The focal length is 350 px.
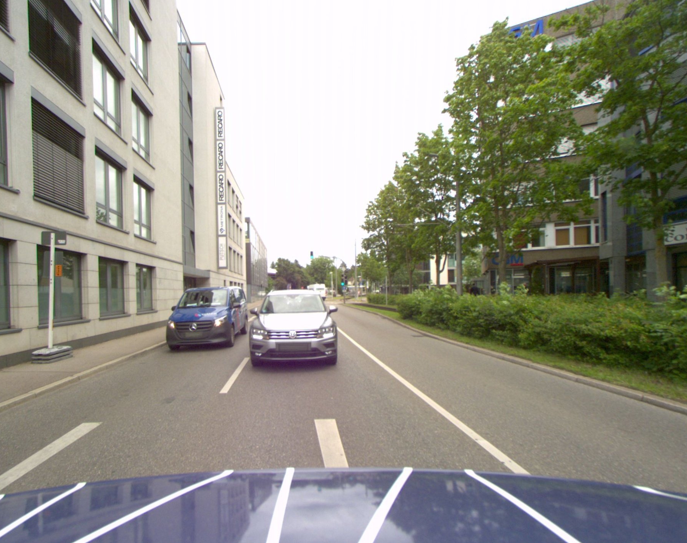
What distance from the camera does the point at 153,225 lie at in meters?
14.8

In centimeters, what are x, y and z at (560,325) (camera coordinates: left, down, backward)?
(-411, 108, -745)

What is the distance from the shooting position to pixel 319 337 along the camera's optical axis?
22.5ft

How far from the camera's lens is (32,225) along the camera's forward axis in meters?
7.32

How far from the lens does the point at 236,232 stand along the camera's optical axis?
3875cm

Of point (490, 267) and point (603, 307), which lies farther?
point (490, 267)

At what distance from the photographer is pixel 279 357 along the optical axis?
6.54m

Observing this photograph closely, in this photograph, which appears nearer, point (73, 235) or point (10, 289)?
point (10, 289)

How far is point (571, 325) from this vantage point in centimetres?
740

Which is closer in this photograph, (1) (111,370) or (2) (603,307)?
(1) (111,370)

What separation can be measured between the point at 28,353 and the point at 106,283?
165 inches

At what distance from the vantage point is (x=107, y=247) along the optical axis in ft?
34.6

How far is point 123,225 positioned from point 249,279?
41.4 m

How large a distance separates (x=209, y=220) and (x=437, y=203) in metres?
16.7

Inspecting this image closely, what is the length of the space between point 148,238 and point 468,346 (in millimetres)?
13583

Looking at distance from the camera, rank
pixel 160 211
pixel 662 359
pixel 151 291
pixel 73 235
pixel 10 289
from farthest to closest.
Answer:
pixel 160 211 > pixel 151 291 > pixel 73 235 > pixel 10 289 > pixel 662 359

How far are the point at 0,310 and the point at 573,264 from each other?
29.2 metres

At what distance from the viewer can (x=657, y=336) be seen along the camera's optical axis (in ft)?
19.8

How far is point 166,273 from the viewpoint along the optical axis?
1577cm

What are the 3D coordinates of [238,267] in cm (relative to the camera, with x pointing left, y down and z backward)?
(1231, -46, -3856)

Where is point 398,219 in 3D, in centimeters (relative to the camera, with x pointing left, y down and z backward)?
(-499, -505, -3651)

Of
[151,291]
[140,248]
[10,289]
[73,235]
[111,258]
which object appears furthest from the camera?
[151,291]

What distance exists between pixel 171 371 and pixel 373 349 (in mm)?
5667
